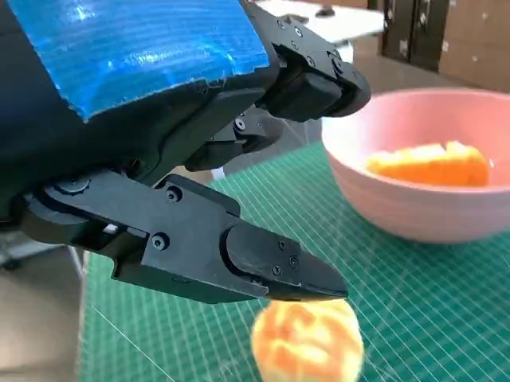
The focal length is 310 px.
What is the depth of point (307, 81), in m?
0.098
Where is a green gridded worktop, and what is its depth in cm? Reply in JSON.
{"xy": [447, 310], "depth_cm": 23.6}
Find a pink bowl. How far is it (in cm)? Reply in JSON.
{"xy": [399, 206], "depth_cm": 23.6}
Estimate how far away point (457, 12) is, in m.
2.123
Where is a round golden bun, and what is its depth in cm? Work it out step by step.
Position in the image: (309, 343)
Endpoints: (251, 340), (362, 340)
Size in pixels = 362 - 251 = 111 px
Physical size ≈ 7.4 cm
Distance from the camera = focal length × physical size / size in pixels = 310 × 7.4 / 111 = 20.7 cm
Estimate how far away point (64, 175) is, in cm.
6.1
